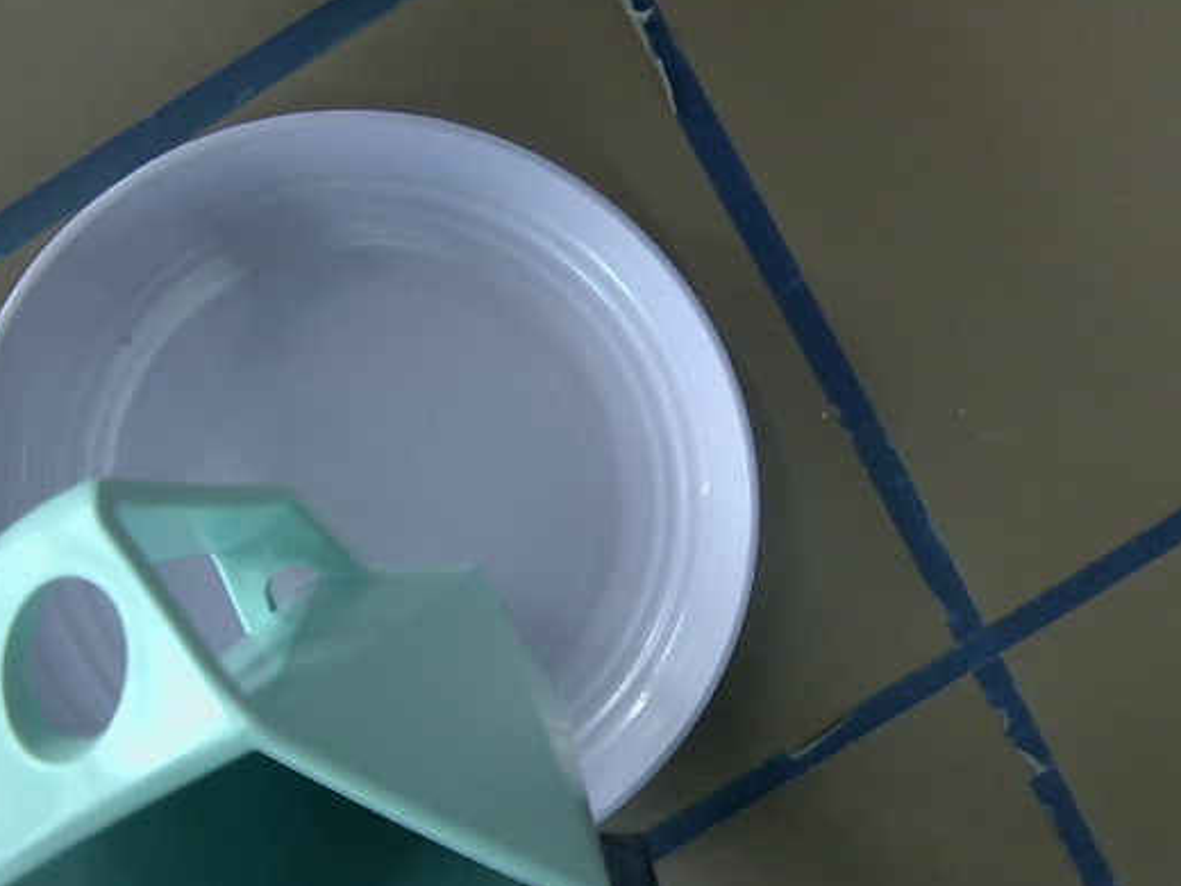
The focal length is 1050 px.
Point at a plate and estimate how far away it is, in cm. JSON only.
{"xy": [382, 314], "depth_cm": 27.5}
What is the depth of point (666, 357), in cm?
27.2
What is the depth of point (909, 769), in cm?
31.9
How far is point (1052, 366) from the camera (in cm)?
29.6
